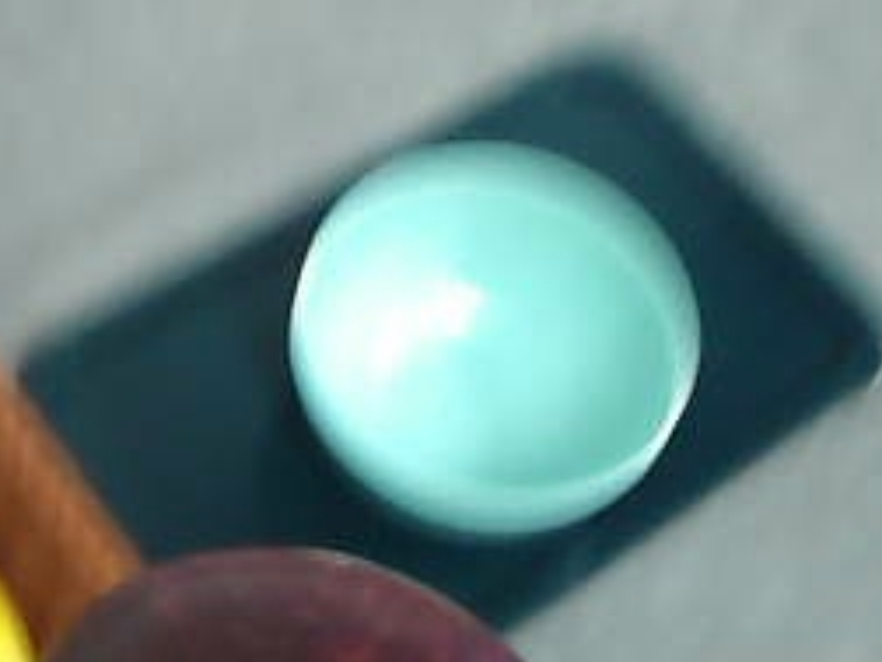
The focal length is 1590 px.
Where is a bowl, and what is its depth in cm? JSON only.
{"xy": [498, 334], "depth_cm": 52.8}
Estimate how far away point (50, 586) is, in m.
0.435
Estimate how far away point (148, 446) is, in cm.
50.6
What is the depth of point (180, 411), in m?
0.512
